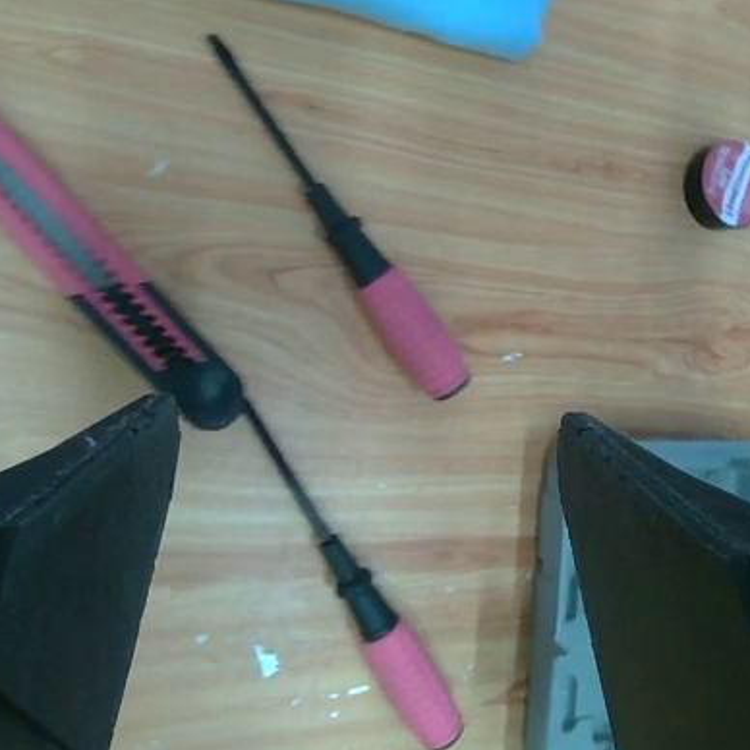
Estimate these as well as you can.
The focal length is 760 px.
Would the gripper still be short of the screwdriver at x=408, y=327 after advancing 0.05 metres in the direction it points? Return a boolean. True
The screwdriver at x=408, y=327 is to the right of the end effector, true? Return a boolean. True
